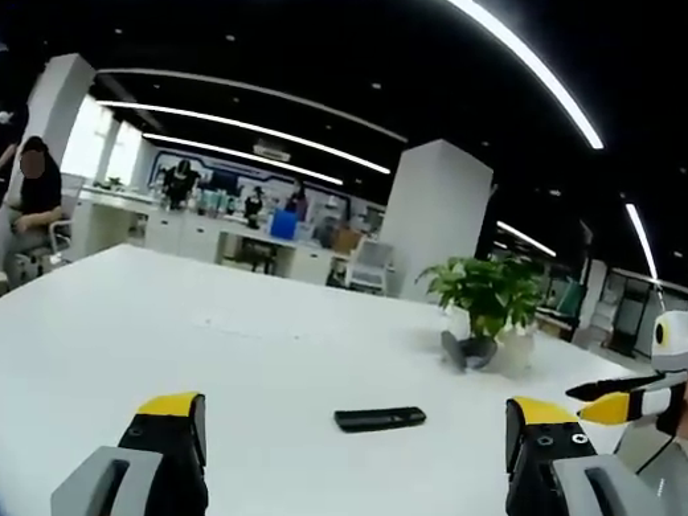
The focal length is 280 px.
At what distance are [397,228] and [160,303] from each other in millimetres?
2712

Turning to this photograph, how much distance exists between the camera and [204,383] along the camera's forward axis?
1.150 feet

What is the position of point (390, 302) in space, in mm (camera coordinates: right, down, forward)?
(208, 197, 1222)

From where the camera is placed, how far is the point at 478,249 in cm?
289.4

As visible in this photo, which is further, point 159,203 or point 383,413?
point 159,203

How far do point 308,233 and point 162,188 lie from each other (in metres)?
1.713

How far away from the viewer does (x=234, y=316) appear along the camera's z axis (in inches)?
24.68

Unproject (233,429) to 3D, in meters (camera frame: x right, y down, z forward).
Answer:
(-0.140, 0.210, 0.280)

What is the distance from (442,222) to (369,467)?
8.547 feet

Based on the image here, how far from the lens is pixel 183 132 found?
373.8cm

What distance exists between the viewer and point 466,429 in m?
0.376

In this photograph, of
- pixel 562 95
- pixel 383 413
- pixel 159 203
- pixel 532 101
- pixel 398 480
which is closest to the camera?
pixel 398 480

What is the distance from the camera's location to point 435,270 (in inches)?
32.21

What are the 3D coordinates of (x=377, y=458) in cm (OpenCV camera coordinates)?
(3.9, 25.7, 29.1)

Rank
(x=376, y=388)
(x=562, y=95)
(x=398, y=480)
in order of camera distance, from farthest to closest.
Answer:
(x=562, y=95) → (x=376, y=388) → (x=398, y=480)

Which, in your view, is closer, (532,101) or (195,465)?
(195,465)

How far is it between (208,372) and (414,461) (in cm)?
33.1

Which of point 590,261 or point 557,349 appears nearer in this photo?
point 557,349

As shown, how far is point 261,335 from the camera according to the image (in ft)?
1.886

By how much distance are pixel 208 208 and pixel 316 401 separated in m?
3.761

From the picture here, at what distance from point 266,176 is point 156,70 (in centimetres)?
243.2

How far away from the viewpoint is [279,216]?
275.4 centimetres

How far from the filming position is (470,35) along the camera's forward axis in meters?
1.227
